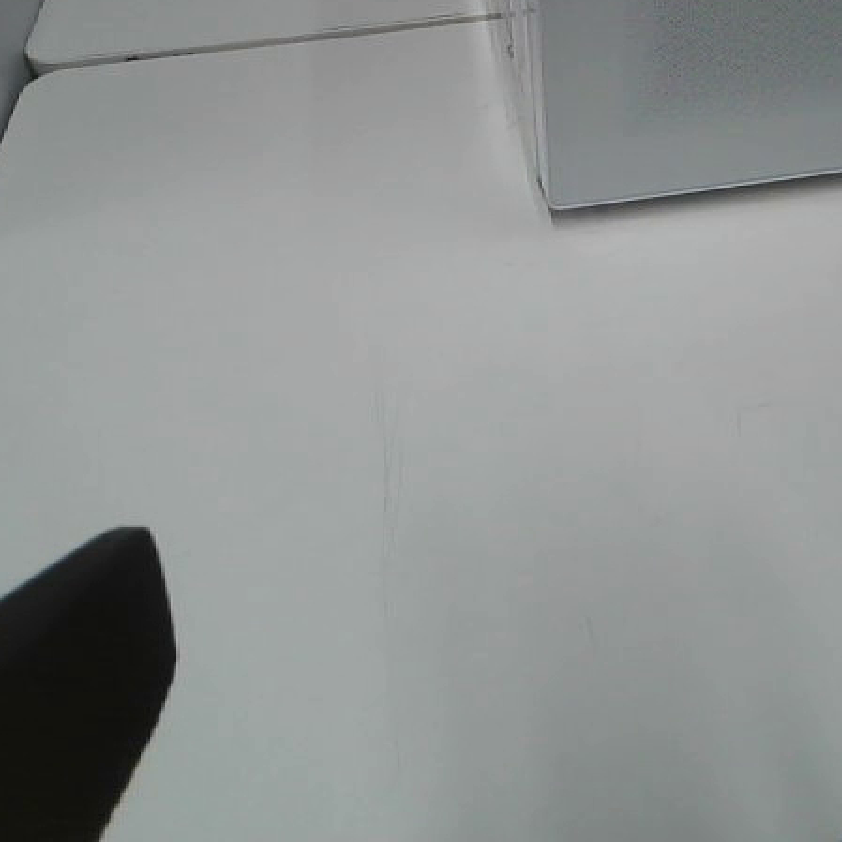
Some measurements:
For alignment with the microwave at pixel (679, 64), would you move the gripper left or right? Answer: Easy: right.
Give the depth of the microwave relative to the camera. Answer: That's 18.0 inches.
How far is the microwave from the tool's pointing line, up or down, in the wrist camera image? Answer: Target offset 1.7 inches up.
